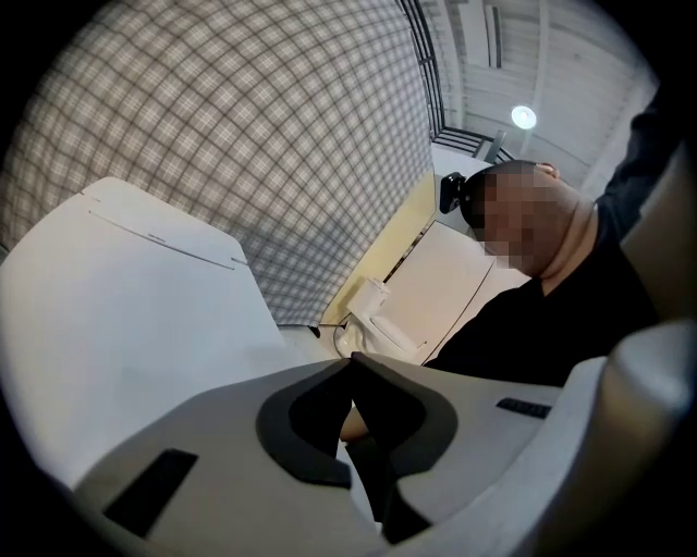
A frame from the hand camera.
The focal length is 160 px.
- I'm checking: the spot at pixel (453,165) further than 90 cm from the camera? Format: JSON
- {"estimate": true}
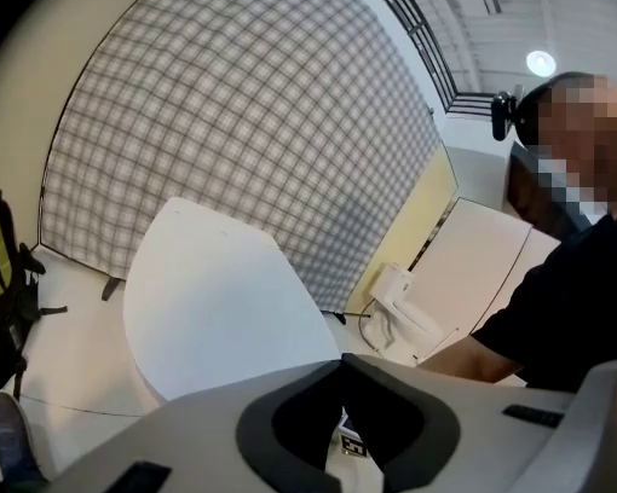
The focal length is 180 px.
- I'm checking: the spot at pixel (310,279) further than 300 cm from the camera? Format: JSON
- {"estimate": false}
